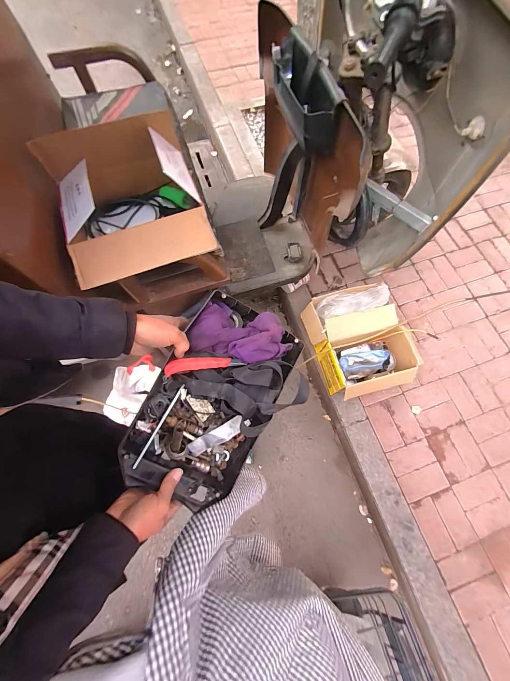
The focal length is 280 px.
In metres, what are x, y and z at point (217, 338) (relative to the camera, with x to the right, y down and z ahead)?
(-0.066, -0.003, 0.495)

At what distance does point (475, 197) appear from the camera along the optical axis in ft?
5.23

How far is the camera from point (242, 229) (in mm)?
1234

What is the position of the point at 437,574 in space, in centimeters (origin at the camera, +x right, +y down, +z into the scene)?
(66.2, 84.6, 100.9)

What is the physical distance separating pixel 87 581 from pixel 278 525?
3.288 ft

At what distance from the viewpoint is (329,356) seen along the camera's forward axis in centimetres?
113.7

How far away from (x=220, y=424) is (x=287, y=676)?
14.91 inches

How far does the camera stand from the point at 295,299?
1.39 meters

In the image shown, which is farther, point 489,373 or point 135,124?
point 489,373

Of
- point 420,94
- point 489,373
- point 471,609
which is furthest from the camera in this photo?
point 489,373

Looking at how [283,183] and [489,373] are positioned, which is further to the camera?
[489,373]

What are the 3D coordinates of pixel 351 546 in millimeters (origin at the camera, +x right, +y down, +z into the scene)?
(402, 856, 1157)

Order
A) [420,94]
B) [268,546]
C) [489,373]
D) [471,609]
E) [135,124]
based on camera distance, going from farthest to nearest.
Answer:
1. [489,373]
2. [471,609]
3. [420,94]
4. [268,546]
5. [135,124]

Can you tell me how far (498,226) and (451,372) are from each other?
3.131 feet

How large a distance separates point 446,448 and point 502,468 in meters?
0.22

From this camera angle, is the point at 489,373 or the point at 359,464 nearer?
the point at 359,464

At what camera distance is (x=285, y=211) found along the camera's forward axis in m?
1.30

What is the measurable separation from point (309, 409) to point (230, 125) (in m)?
1.80

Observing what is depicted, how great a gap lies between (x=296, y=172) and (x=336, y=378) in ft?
2.63

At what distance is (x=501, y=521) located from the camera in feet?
3.47

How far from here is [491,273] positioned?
143.7 centimetres

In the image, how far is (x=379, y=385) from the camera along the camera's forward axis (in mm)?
1102

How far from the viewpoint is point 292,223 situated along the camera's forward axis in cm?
124.9
